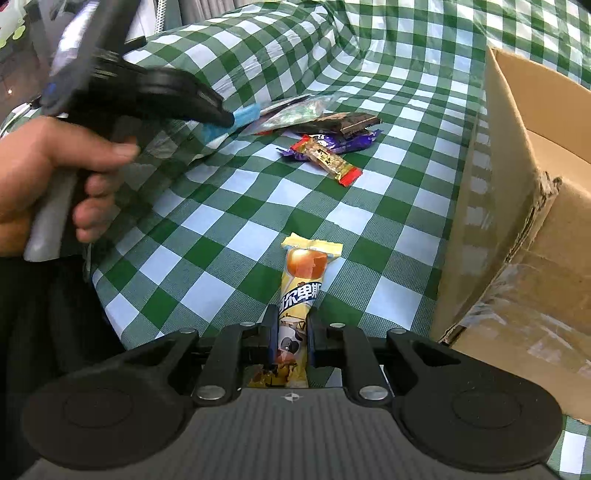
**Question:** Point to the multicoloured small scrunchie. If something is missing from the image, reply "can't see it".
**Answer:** can't see it

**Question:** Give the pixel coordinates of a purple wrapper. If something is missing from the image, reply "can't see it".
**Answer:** x=347, y=144

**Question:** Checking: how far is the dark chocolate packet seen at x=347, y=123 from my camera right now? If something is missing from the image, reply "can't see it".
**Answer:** 259 mm

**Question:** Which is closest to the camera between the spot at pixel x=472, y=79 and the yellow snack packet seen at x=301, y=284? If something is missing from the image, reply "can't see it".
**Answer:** the yellow snack packet seen at x=301, y=284

